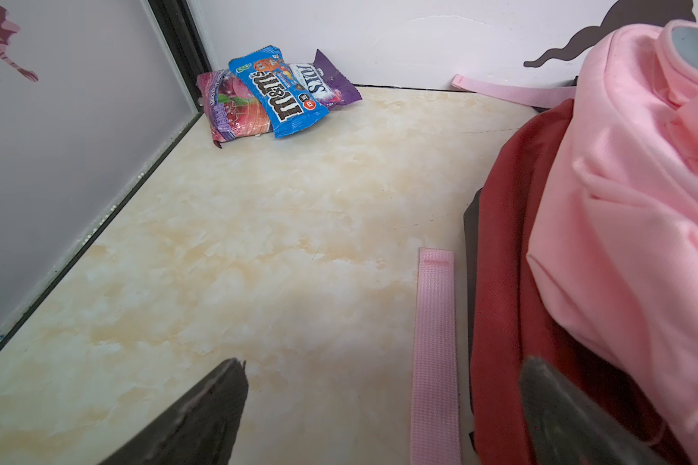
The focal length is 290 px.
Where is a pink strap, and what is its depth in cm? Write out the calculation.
Position in the image: (434, 401)
Endpoints: (413, 364), (456, 364)
Span in pixels = 456 - 413 = 43 px
Real span ~ 2.5 cm
Distance = focal length * real span / span in pixels = 290 * 2.5 / 43 = 16.9 cm
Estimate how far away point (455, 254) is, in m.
0.221
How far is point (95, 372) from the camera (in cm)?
16.6
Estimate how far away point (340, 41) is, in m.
0.400
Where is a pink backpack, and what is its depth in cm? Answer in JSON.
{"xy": [656, 148], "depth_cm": 11.0}
